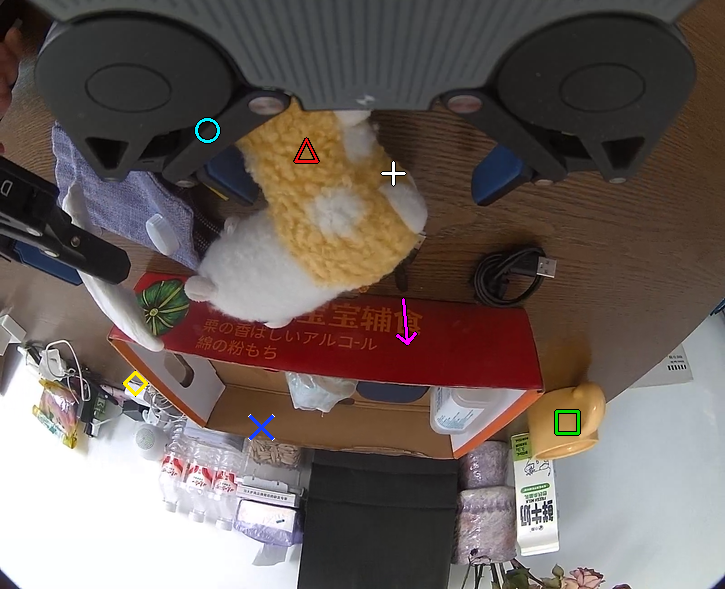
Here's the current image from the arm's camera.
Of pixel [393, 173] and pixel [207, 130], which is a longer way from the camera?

Pixel [393, 173]

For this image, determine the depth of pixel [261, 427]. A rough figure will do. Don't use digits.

Three hundred eighty-seven millimetres

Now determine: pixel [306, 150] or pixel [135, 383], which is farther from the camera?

Pixel [135, 383]

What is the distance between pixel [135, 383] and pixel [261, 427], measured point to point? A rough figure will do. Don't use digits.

Three hundred thirty-six millimetres

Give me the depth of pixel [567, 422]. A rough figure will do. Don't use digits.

Three hundred thirty millimetres

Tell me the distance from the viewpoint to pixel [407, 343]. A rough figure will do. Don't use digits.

Two hundred eighteen millimetres

